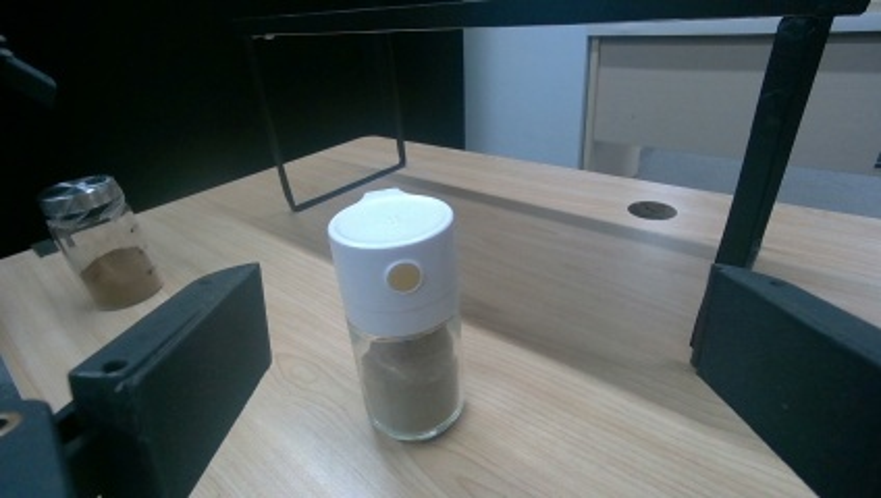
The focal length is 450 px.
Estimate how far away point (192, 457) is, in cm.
6.9
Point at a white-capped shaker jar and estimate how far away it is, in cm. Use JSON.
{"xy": [389, 233], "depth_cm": 25.3}
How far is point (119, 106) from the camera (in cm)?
89.7
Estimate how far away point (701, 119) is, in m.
1.580
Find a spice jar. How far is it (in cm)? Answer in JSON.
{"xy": [90, 216], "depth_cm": 45.9}
